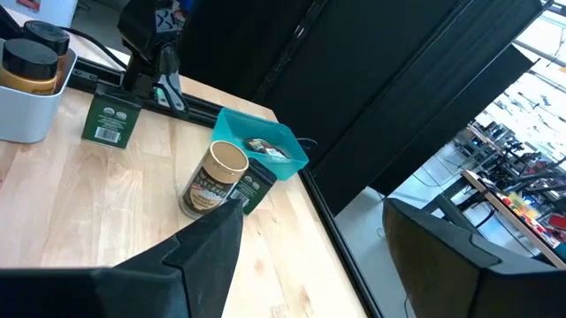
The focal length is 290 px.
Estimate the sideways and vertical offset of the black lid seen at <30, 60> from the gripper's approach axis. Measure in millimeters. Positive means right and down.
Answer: (-276, -50)
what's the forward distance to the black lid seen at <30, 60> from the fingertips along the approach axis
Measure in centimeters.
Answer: 21.6
